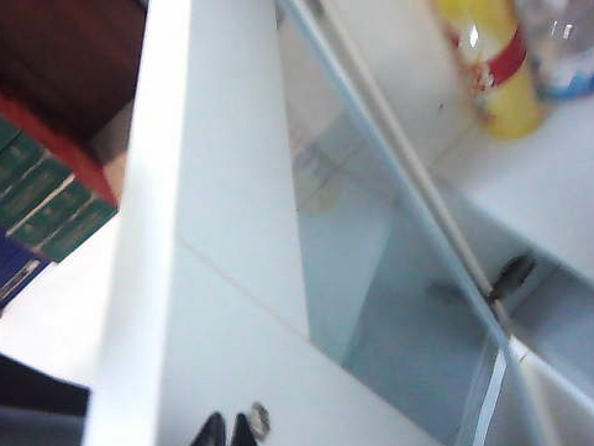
In camera coordinates, pixel (54, 195) has a depth of 159 cm.
Between pixel (546, 90) and pixel (27, 152), the one more in the foreground is pixel (546, 90).
For pixel (435, 106) versus pixel (508, 35), the deeper object is pixel (435, 106).
The segment joining pixel (546, 90) and pixel (54, 195) has a length of 140 cm.
Pixel (27, 152) and pixel (485, 158) are 129 cm apart.
The distance between the lens and pixel (63, 303) is 159 cm.
The straight-line distance between pixel (508, 35) and pixel (435, 106) is 11 cm.
